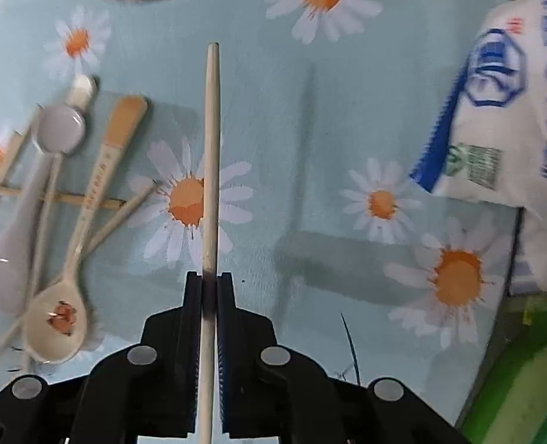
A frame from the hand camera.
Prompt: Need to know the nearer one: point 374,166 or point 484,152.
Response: Point 484,152.

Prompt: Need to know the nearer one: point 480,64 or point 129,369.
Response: Point 129,369.

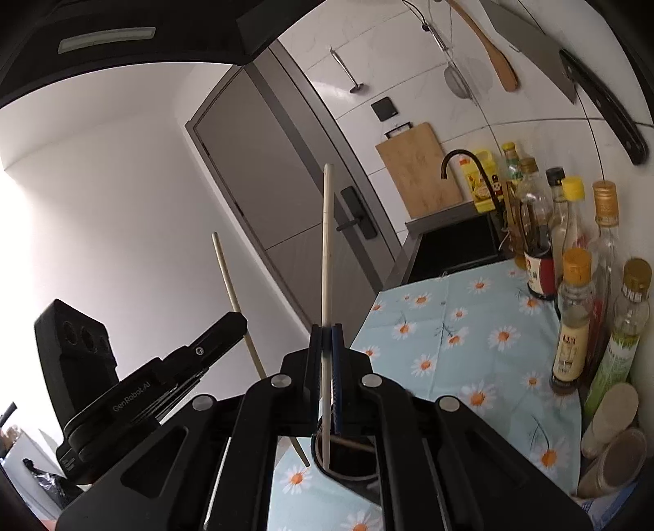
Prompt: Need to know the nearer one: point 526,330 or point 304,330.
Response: Point 526,330.

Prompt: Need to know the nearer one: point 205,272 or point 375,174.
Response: Point 375,174.

